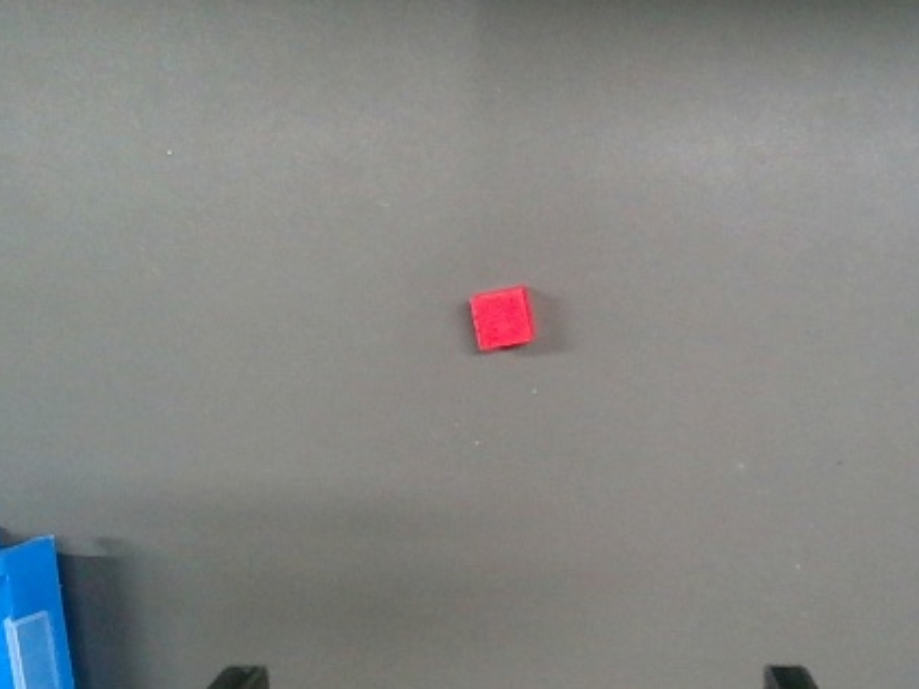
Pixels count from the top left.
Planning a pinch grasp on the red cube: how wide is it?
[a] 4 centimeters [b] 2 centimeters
[a] 4 centimeters
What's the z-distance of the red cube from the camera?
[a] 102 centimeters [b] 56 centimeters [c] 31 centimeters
[b] 56 centimeters
